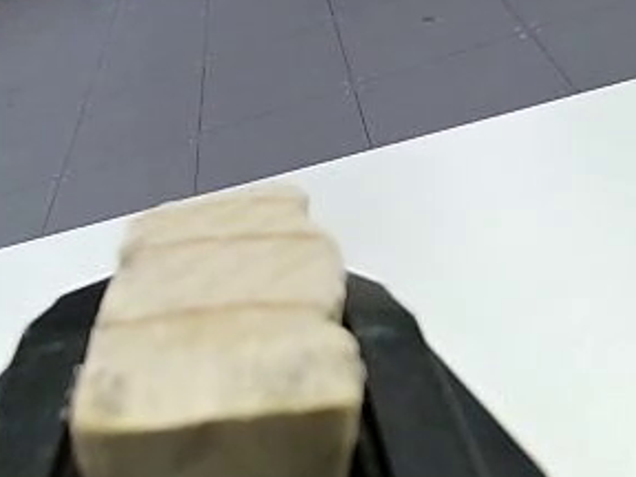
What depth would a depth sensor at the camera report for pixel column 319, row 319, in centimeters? 6 centimetres.
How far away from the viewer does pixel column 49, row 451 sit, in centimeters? 6 centimetres.
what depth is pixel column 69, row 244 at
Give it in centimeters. 49 centimetres.
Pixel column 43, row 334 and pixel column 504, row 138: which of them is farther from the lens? Pixel column 504, row 138.
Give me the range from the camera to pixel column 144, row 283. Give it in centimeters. 7 centimetres.
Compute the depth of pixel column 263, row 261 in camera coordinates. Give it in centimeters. 7 centimetres.
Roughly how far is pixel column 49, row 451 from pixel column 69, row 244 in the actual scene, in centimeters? 47 centimetres.
